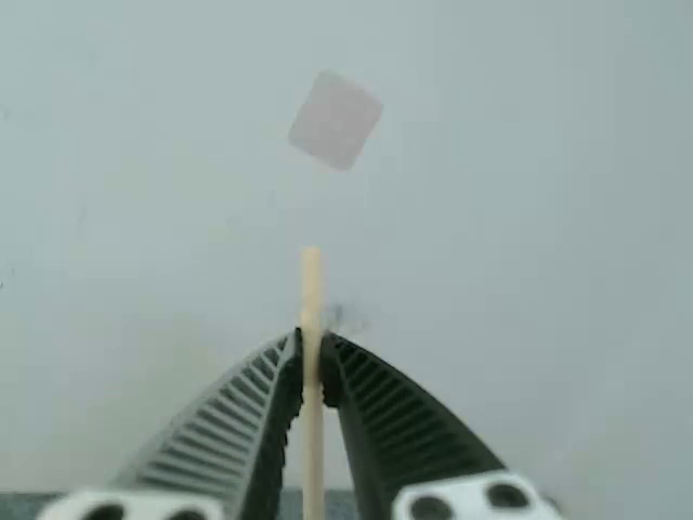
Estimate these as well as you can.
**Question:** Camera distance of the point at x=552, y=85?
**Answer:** 40.8 centimeters

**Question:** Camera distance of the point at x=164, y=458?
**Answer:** 8.5 centimeters

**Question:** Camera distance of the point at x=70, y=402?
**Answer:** 36.4 centimeters

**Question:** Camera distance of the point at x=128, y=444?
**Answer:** 40.0 centimeters

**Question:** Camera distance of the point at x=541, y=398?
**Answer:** 61.5 centimeters

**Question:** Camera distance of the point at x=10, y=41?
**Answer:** 25.8 centimeters

